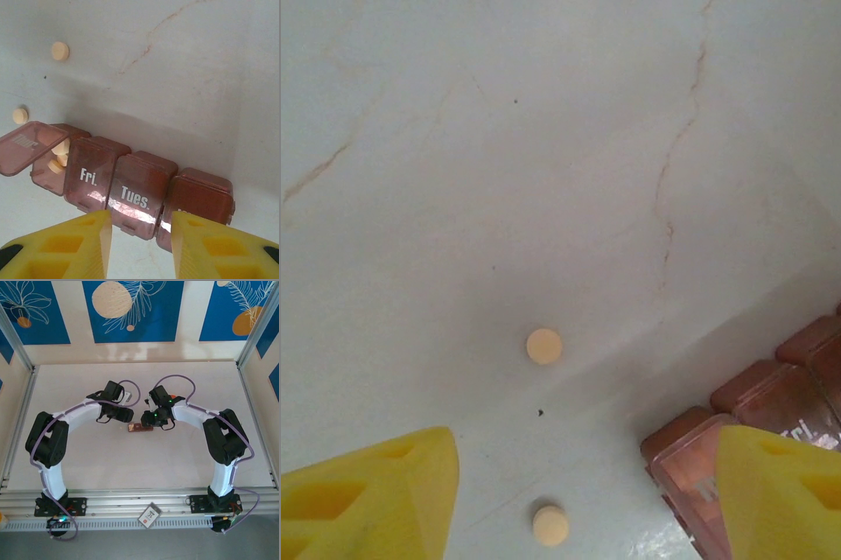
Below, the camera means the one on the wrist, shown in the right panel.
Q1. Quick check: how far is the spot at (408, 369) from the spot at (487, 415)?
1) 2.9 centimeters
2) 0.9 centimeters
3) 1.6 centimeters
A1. 1

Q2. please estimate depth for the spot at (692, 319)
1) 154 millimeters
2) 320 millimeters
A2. 1

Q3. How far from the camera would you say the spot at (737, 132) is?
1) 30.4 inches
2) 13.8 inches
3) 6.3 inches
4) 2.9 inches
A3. 3

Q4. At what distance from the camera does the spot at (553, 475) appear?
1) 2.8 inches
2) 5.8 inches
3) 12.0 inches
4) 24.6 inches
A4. 2

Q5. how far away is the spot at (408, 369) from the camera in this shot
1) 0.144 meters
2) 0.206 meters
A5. 1

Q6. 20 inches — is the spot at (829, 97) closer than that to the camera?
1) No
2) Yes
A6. 2

